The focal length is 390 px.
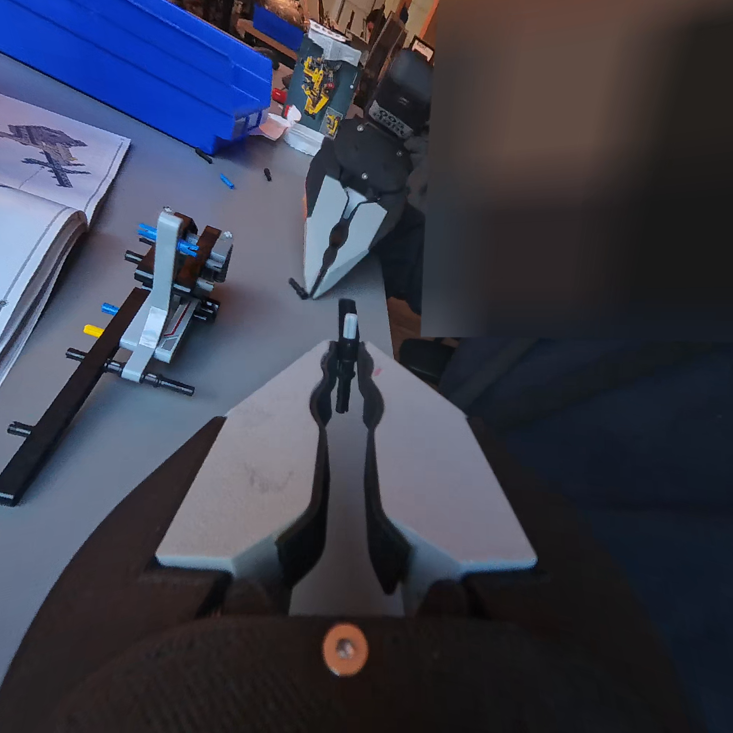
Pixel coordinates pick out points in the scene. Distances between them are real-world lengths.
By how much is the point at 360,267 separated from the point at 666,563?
0.354 metres

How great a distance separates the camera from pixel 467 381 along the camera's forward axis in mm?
331

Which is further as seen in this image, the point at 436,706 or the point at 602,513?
the point at 602,513

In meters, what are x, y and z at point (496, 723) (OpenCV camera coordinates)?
(0.015, 0.041, 0.043)

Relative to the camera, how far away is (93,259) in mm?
245

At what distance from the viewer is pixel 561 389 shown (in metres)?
0.261

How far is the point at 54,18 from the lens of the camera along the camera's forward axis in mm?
386

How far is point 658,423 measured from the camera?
211 mm

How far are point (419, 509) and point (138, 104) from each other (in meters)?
0.551

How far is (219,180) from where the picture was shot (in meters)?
0.431

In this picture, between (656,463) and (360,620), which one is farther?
(656,463)

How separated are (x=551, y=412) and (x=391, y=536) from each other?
221mm

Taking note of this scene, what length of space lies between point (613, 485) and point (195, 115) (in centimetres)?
52.6

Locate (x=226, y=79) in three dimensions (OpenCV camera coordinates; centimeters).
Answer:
(-15.1, -30.4, 41.7)

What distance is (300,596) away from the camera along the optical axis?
15.6 cm

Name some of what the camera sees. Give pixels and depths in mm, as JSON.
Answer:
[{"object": "half-built lego model", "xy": [168, 298], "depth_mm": 181}, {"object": "blue storage bin", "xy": [98, 34], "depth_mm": 393}, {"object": "grey bench", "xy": [248, 198], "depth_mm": 430}, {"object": "printed box", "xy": [325, 84], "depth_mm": 773}, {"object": "small black peg", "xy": [298, 288], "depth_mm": 331}]

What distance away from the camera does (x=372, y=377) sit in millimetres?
110

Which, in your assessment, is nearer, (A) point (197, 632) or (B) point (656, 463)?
(A) point (197, 632)
